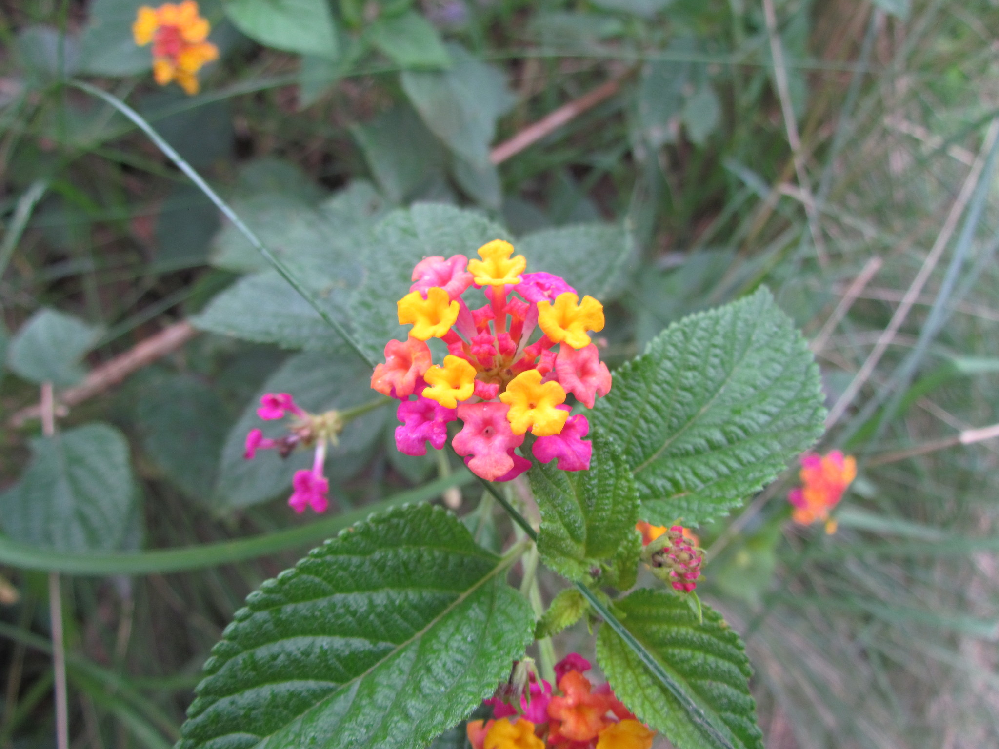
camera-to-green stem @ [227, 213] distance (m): 0.115
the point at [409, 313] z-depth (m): 0.094
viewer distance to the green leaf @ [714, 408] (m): 0.111
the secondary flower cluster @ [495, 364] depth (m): 0.101
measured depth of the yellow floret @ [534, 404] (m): 0.091
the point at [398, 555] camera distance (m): 0.102
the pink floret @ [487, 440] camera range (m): 0.090
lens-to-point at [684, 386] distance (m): 0.112
